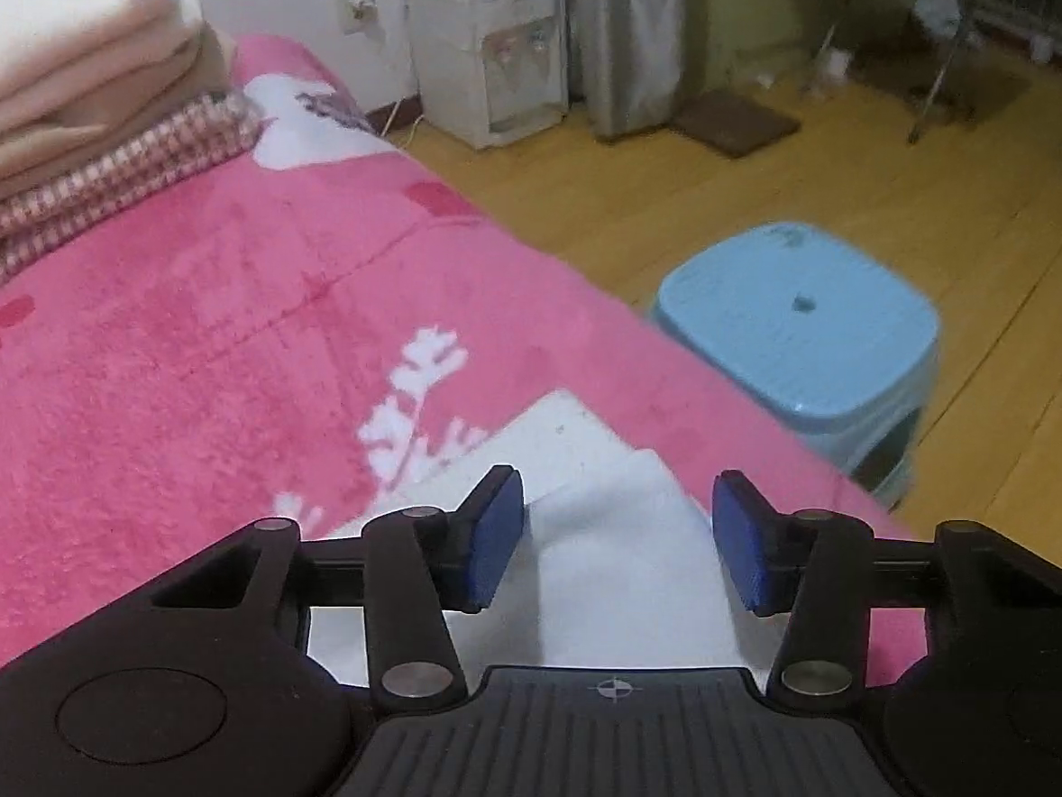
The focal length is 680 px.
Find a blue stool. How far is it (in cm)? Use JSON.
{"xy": [792, 312], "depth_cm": 61.5}
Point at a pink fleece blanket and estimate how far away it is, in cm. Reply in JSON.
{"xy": [301, 328], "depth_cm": 25.7}
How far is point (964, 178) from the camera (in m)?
1.333
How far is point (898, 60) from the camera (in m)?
1.790
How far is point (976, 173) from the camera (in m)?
1.357
